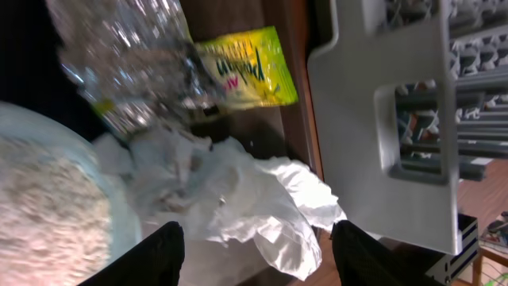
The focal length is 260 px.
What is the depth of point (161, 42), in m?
0.134
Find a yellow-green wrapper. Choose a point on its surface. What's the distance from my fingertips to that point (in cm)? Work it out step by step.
Where the fingertips would meet: pixel (253, 234), depth ≈ 9.5 cm
Yellow-green wrapper: pixel (244, 60), depth ≈ 17.5 cm
Ahead = object depth - fingertip depth = 17.5 - 9.5 = 8.0 cm
Right of the fingertips ≈ -0.7 cm
Down from the fingertips ≈ -9.0 cm
Distance = sqrt(ahead^2 + right^2 + down^2) = sqrt(8.0^2 + (-0.7)^2 + (-9.0)^2) = 12.1 cm
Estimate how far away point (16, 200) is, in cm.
11.7
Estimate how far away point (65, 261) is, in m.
0.122
